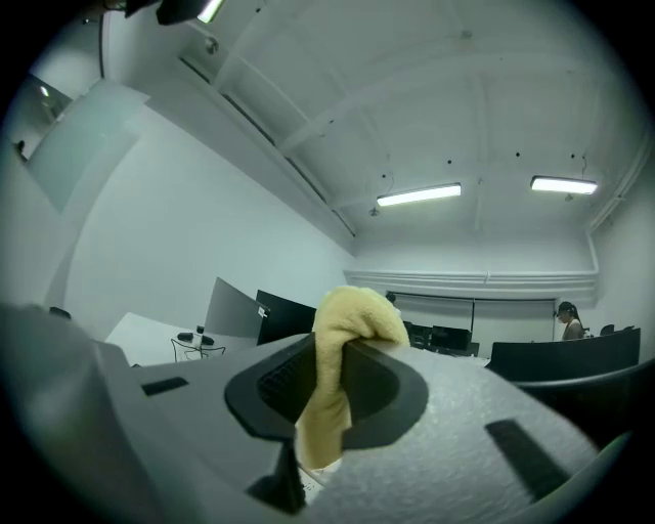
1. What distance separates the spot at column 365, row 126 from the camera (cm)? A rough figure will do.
174
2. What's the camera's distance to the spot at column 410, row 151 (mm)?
1867
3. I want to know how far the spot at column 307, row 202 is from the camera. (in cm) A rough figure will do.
296
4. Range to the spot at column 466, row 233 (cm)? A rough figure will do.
243
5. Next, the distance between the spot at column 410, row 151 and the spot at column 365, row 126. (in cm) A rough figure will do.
76
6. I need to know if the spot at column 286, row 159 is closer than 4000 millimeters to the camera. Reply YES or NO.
YES.
